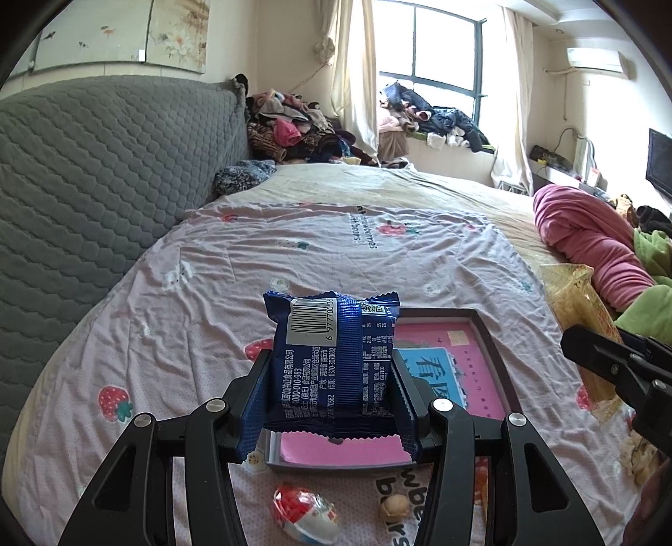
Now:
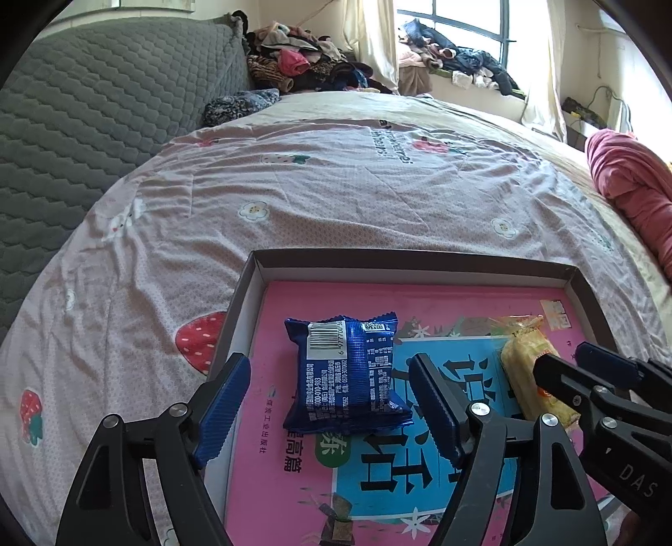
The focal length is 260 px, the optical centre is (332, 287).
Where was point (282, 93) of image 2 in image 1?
[277, 163]
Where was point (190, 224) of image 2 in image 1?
[238, 288]
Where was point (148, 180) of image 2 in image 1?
[188, 246]
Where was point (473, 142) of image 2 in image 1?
[428, 219]
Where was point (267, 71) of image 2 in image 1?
[264, 141]
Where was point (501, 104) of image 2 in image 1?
[472, 161]
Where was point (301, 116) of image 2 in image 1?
[296, 196]
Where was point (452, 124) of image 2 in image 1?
[417, 199]
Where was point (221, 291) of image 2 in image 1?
[267, 328]
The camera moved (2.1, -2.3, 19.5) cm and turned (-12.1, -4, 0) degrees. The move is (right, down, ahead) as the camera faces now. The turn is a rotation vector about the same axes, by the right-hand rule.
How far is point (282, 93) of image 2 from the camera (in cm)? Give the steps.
Same point in image 1: (277, 163)
Lens distortion: too large to triangulate
Depth by eye ≈ 110.3 cm
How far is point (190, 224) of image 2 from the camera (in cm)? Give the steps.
Same point in image 1: (238, 288)
Lens distortion: too large to triangulate
Depth by eye ≈ 25.7 cm
